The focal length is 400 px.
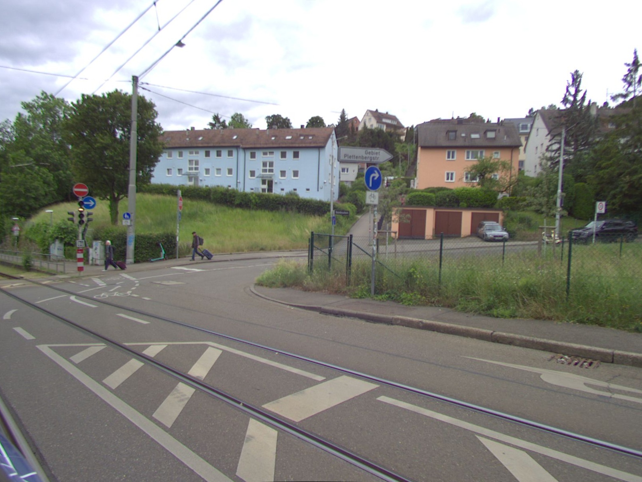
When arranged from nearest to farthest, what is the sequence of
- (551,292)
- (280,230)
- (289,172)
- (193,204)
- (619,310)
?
(619,310), (551,292), (280,230), (193,204), (289,172)

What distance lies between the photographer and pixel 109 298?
11.2m

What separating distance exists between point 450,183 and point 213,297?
47.7 metres

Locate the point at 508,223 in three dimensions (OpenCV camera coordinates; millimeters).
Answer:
(15745, -1434, 33879)

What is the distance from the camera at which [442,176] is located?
2104 inches

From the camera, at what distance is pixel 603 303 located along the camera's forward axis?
7.03 meters

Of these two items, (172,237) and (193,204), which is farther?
(193,204)

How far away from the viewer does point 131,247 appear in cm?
2328

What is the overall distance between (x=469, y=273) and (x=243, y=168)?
5431 cm

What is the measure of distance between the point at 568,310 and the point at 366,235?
30999 millimetres

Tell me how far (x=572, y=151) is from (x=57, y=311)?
163ft

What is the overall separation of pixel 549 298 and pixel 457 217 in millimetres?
30199

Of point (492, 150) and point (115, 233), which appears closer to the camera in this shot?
point (115, 233)

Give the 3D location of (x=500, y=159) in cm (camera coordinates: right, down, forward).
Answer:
(1976, -871, 4441)

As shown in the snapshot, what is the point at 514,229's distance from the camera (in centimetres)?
3243

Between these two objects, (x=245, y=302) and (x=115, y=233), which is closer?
(x=245, y=302)

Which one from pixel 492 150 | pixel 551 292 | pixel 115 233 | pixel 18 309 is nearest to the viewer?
pixel 551 292

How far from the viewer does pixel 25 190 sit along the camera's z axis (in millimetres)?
52973

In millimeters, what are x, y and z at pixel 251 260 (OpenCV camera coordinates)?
(-4088, 1136, 23535)

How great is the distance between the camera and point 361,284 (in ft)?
34.8

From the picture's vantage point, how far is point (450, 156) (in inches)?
2098

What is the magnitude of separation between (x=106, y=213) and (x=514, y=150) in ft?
165

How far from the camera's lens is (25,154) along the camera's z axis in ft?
203
